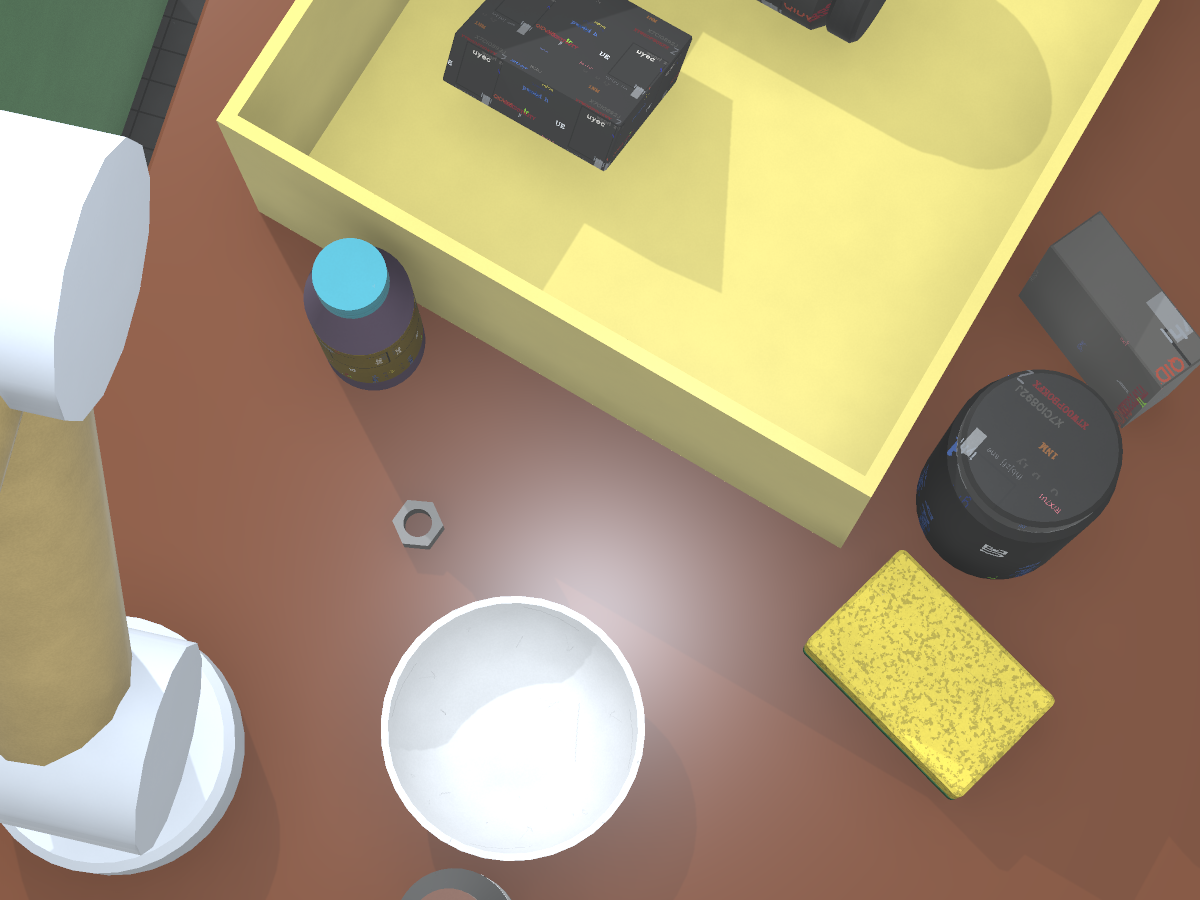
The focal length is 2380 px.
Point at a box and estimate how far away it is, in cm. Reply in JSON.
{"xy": [1111, 319], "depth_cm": 97.4}
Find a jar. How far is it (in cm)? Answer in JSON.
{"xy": [1019, 474], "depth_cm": 91.7}
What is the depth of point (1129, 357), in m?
0.980
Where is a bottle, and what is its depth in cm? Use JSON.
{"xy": [364, 314], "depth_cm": 95.5}
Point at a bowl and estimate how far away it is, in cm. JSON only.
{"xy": [512, 728], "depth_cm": 101.4}
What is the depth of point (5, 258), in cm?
62.2
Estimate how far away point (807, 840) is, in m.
1.009
